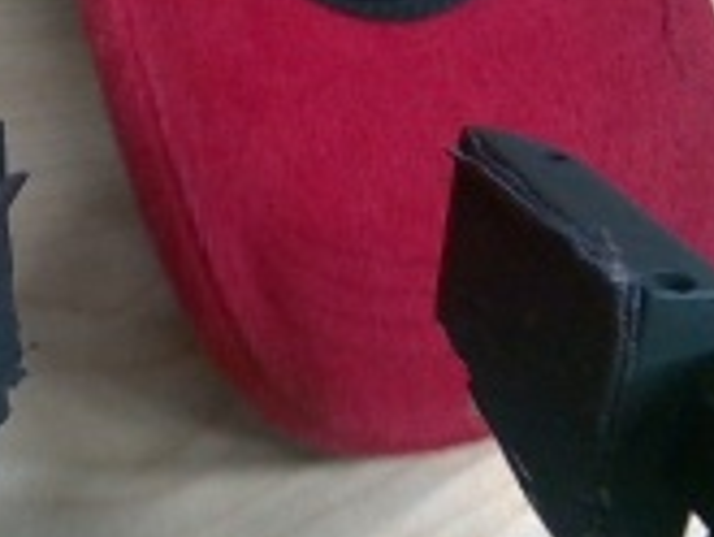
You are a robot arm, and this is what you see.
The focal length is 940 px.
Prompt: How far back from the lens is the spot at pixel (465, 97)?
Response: Roughly 20.1 cm

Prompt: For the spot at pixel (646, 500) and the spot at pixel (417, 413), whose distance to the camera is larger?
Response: The spot at pixel (417, 413)

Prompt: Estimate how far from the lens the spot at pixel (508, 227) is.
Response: Roughly 9.6 cm

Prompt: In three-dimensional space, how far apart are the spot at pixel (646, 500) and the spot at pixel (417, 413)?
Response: Roughly 6.5 cm

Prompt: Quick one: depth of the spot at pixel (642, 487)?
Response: Roughly 8.7 cm

